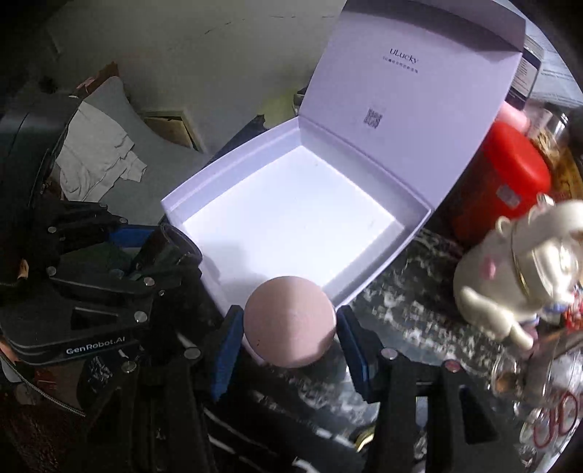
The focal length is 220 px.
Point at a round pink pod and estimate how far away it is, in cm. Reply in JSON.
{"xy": [290, 317], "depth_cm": 11.0}
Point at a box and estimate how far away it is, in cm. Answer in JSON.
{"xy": [323, 197], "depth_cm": 28.3}
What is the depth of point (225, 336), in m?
0.09
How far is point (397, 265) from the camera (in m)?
0.24
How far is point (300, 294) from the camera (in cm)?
11.3
